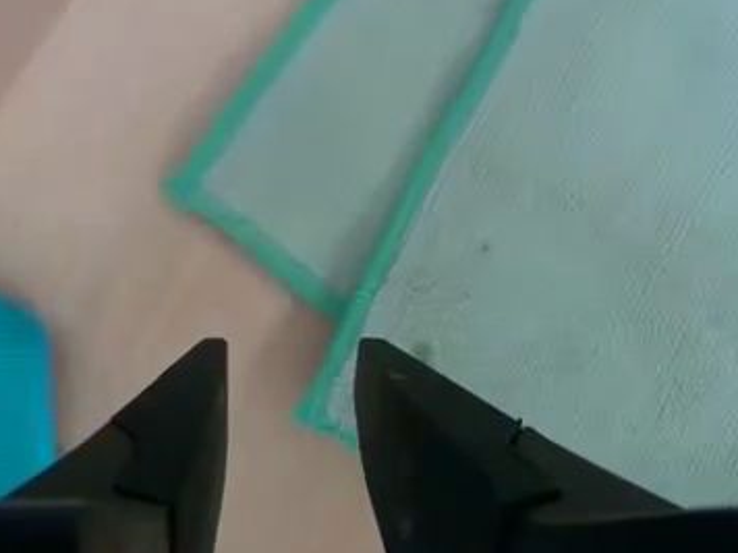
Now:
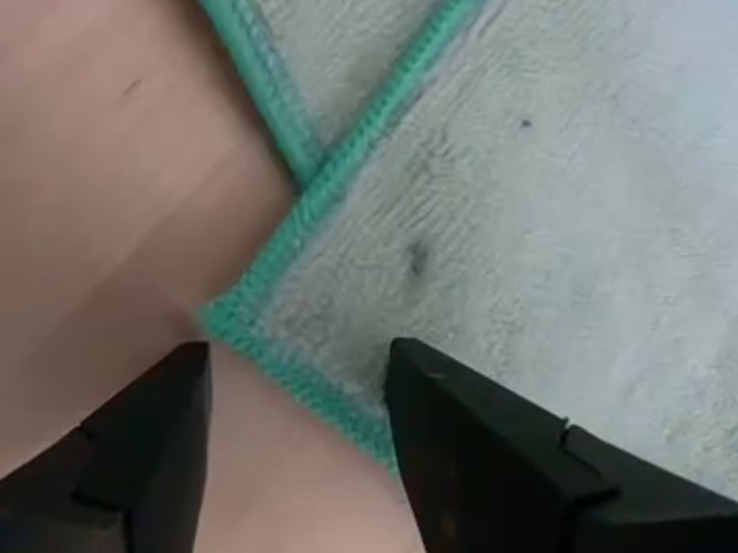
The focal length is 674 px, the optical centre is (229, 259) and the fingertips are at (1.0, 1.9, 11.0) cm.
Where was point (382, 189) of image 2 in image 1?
[388, 313]
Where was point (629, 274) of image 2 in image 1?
[622, 339]
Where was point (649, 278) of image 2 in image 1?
[646, 341]
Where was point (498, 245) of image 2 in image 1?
[490, 333]
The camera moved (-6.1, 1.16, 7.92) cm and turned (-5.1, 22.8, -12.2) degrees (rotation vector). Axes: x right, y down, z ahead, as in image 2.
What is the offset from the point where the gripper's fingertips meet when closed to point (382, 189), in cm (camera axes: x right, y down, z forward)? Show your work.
In image 1: (388, 313)
Lens distortion: small
Without the rotation = (388, 313) rotated by (5.1, -22.8, 12.2) degrees = (109, 256)
Parallax in x = 109 - 382 = -273 px
Pixels from centre = 109 - 229 = -120 px
Depth = (focal length × move right - pixels from centre × move ahead) / parallax = (674 × (-6.1) - (-120) × 7.92) / (-273) = (-4111.4 - (-950.4)) / (-273) = -3161 / (-273) = 11.6 cm
Right of the camera = (x - centre x) × depth / focal length = (382 - 229) × 11.6 / 674 = 2.6 cm
Down from the camera = (y - centre y) × depth / focal length = (189 - 259) × 11.6 / 674 = -1.2 cm
From the fingertips = (right, down, depth) - fingertips = (2.6, -1.2, 11.6) - (1.0, 1.9, 11.0) = (1.6, -3.1, 0.6) cm
Is that point where the fingertips would close? no
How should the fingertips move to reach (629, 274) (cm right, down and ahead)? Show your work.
In image 1: (622, 339)
Lens distortion: small
Without the rotation = (622, 339) rotated by (5.1, -22.8, 12.2) degrees = (301, 316)
Parallax in x = 301 - 629 = -328 px
Pixels from centre = 301 - 229 = 72 px
Depth = (focal length × move right - pixels from centre × move ahead) / parallax = (674 × (-6.1) - 72 × 7.92) / (-328) = (-4111.4 - 570.24) / (-328) = -4681.64 / (-328) = 14.3 cm
Right of the camera = (x - centre x) × depth / focal length = (629 - 229) × 14.3 / 674 = 8.5 cm
Down from the camera = (y - centre y) × depth / focal length = (274 - 259) × 14.3 / 674 = 0.3 cm
From the fingertips = (right, down, depth) - fingertips = (8.5, 0.3, 14.3) - (1.0, 1.9, 11.0) = (7.5, -1.6, 3.3) cm
Is that point where the fingertips would close? no
